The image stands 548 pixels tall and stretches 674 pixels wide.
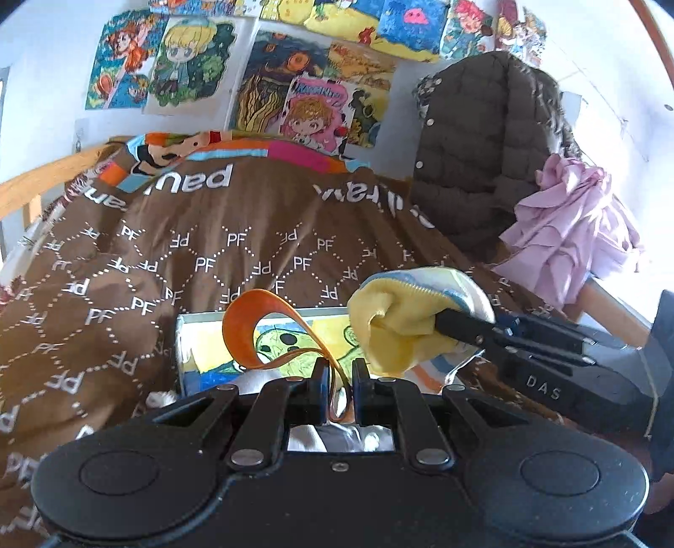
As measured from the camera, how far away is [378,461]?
0.060 metres

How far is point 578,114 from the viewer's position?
1041 millimetres

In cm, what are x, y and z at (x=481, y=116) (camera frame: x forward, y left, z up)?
(70.1, -38.3, 47.5)

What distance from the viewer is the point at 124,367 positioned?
0.846 feet

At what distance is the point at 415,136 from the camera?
1083 mm

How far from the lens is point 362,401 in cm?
10.1

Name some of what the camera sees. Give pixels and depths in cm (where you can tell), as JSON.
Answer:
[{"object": "painted box", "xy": [202, 358], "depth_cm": 35.8}, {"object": "soft orange cup", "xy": [253, 325]}, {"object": "brown PF-patterned bedspread", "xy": [127, 253], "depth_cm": 38.8}]

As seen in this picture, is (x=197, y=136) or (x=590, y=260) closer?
(x=590, y=260)

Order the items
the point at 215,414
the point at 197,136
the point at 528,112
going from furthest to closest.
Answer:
the point at 197,136 → the point at 528,112 → the point at 215,414

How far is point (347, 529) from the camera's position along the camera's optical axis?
0.041m

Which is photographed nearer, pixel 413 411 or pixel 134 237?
pixel 413 411

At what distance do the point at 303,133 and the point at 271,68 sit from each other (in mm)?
258

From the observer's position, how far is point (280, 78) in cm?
84.4

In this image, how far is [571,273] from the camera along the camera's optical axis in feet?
1.688

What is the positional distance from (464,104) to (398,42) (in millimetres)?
413

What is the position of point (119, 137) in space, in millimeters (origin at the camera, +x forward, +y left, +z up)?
(704, 682, 470)

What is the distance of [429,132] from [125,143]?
2.838 feet

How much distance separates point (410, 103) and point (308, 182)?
2.220 ft
